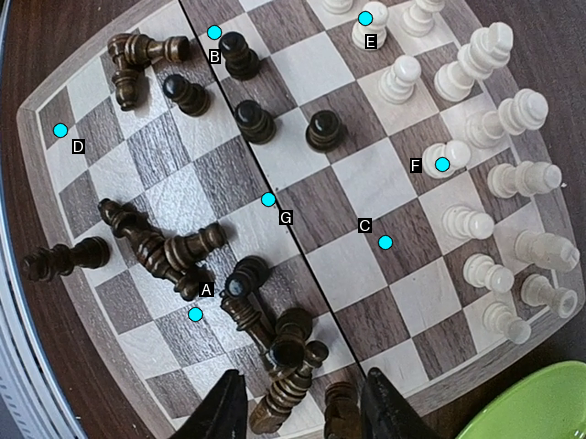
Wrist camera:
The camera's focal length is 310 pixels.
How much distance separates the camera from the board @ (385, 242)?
About 136 millimetres from the camera.
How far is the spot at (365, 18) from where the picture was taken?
Around 109 millimetres.
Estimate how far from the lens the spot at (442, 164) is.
The camera is 121 millimetres from the spot at (442, 164).
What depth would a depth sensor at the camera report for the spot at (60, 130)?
Estimated at 146 millimetres.
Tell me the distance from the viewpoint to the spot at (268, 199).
About 139 millimetres.
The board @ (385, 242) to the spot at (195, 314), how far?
About 98 millimetres, straight-line.
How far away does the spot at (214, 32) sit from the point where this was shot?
Estimated at 136 millimetres.
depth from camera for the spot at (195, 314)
It's about 145 millimetres away.
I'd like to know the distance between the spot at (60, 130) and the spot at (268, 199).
roughly 139 millimetres
